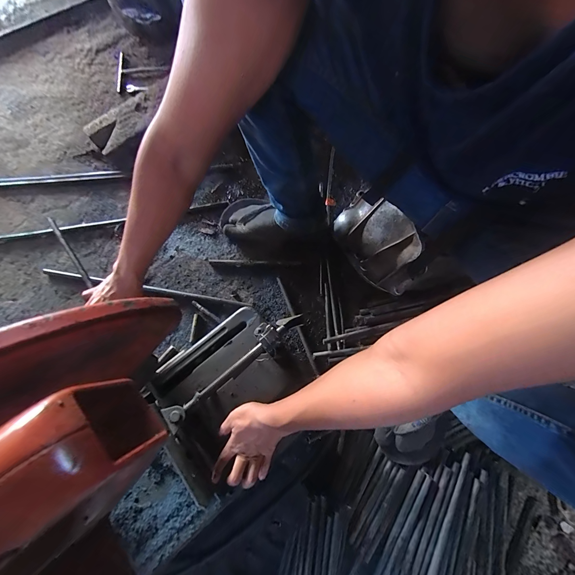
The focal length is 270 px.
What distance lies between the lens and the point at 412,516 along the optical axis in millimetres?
474

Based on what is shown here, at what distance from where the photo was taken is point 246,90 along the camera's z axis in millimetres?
277

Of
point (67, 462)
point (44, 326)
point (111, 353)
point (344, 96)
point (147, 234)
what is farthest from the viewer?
point (147, 234)

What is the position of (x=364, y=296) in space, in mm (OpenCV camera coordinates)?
(187, 23, 646)

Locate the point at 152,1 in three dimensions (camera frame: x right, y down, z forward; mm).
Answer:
(-379, -803, 748)

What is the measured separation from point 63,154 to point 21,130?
16.2cm

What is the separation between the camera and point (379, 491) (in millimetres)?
499

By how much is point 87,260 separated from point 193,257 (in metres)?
0.25

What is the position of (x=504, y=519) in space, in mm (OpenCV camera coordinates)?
(396, 424, 486)

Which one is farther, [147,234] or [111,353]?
[147,234]

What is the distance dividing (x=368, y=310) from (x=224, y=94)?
0.47 m

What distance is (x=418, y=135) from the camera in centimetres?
31.9

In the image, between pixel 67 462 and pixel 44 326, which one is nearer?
pixel 67 462

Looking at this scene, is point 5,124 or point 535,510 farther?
point 5,124

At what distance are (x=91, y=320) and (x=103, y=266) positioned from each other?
21.82 inches

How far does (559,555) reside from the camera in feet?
1.59

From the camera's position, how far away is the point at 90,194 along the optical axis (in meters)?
0.69

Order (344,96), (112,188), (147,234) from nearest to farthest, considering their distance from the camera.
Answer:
1. (344,96)
2. (147,234)
3. (112,188)

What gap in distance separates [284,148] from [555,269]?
359 mm

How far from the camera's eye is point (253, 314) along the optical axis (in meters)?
0.54

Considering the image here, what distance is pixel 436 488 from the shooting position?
1.574 ft

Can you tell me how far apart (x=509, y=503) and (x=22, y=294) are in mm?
1099

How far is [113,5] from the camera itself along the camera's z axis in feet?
2.52
